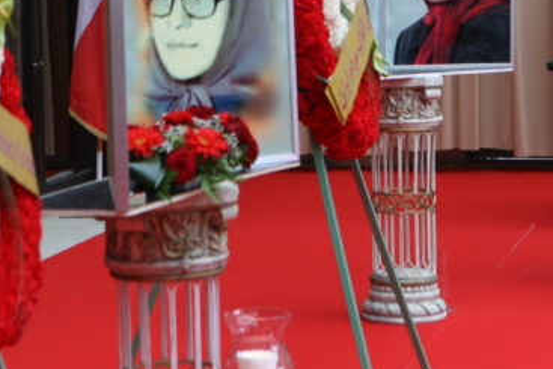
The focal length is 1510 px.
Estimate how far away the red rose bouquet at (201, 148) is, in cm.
322.5
